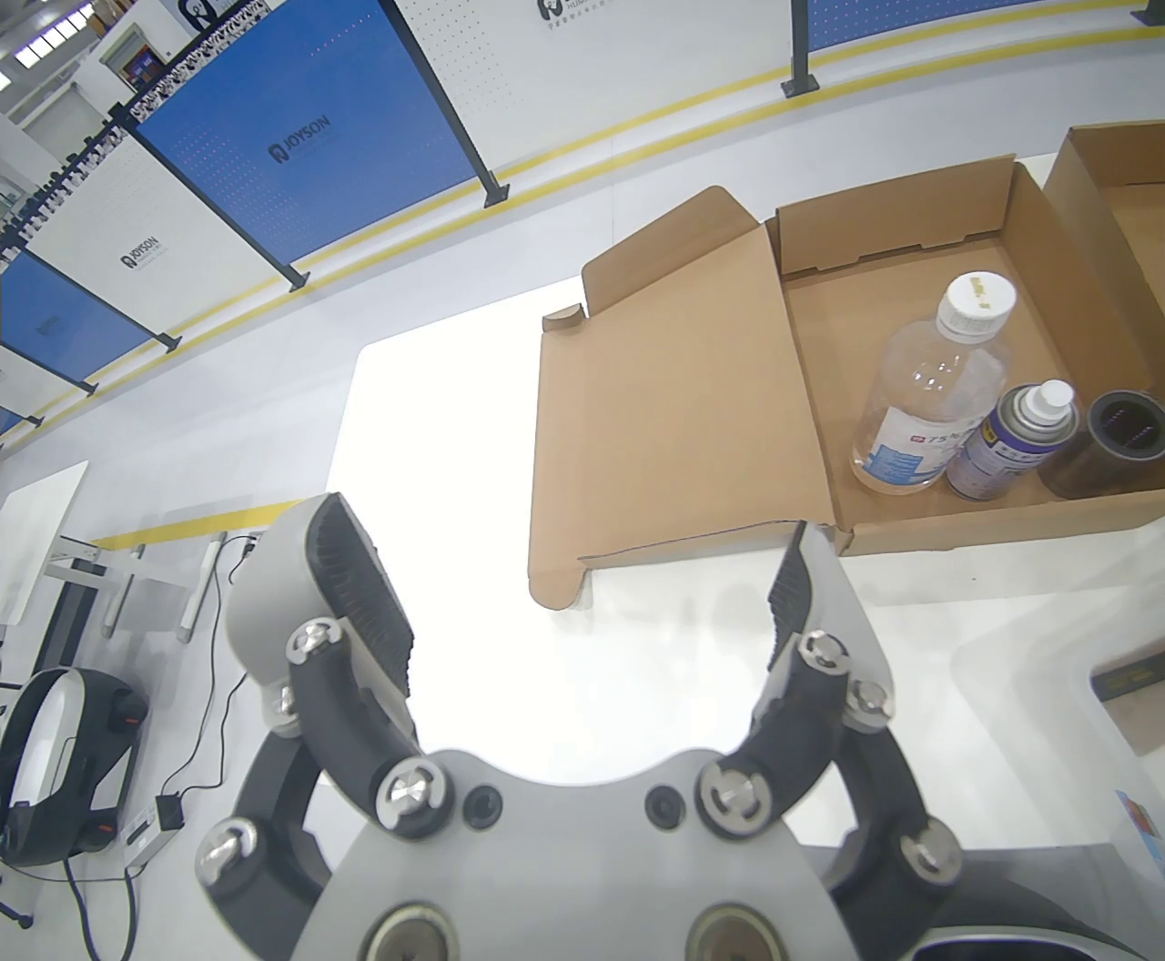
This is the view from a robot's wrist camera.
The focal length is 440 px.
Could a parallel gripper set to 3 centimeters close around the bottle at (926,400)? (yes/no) No.
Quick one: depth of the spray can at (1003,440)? 25.3 centimeters.
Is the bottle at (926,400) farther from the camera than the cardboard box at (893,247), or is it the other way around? The cardboard box.
